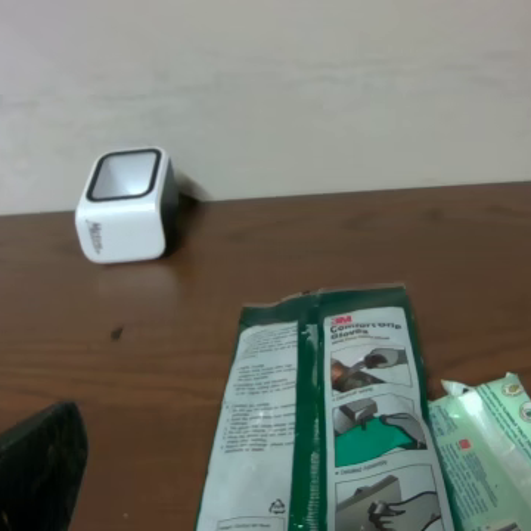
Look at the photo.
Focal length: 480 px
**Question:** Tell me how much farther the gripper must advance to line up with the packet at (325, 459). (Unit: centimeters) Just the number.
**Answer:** 12.3

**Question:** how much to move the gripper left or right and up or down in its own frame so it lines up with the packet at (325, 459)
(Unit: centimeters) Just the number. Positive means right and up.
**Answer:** [0.3, -13.7]

